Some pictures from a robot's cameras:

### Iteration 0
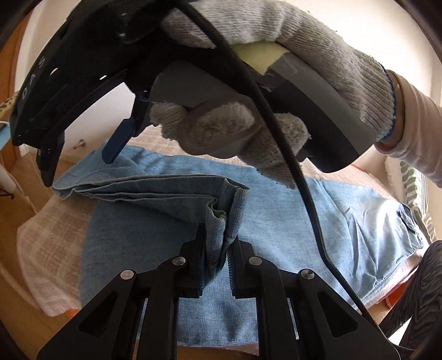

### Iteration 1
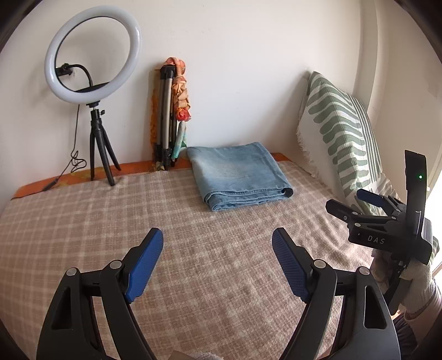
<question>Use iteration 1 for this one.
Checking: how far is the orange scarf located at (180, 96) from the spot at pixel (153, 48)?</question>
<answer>~17.8 cm.</answer>
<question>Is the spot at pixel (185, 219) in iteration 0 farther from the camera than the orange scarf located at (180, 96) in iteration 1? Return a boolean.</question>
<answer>False</answer>
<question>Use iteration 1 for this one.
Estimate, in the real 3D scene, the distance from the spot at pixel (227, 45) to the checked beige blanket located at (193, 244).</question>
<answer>~55.8 cm.</answer>
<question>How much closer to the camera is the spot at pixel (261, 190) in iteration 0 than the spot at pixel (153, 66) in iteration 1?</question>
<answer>11.9 cm.</answer>
